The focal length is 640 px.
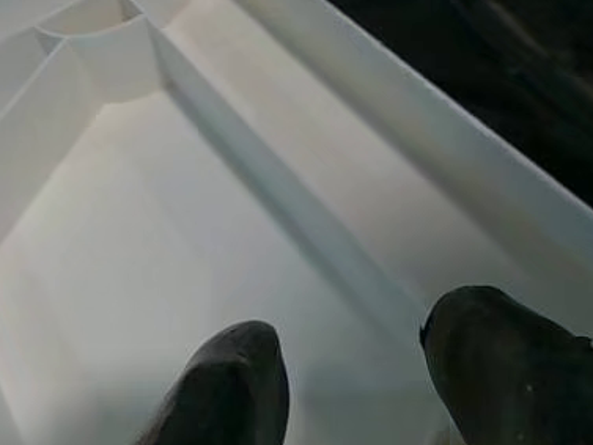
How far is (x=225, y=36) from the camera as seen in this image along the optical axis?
0.696ft

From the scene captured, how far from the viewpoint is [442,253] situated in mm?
149

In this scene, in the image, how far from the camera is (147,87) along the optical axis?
0.20 metres

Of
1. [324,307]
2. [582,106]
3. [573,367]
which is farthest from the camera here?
[582,106]

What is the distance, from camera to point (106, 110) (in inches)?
8.11

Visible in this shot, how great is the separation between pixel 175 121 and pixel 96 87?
0.03 metres

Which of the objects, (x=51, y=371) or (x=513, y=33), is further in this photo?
(x=513, y=33)

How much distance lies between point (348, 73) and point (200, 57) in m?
0.05

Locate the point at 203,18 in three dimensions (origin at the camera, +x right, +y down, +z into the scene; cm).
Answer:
(-3.1, -6.8, 21.9)

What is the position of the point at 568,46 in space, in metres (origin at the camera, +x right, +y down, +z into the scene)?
(0.088, -0.057, 0.208)

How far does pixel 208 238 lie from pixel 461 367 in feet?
0.31

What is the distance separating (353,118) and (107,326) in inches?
3.51

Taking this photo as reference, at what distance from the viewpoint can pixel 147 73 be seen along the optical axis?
7.97 inches

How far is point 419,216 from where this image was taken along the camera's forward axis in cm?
15.9

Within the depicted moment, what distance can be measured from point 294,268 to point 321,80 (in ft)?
0.23

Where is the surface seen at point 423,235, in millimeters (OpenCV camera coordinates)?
(31, 3, 154)

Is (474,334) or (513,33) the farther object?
(513,33)

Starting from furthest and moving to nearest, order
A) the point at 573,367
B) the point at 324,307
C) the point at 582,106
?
the point at 582,106, the point at 324,307, the point at 573,367

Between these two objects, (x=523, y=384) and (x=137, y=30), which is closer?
(x=523, y=384)

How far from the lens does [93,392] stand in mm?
149

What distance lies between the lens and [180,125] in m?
0.20

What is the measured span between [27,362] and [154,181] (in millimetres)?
60

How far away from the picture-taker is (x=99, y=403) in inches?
5.77
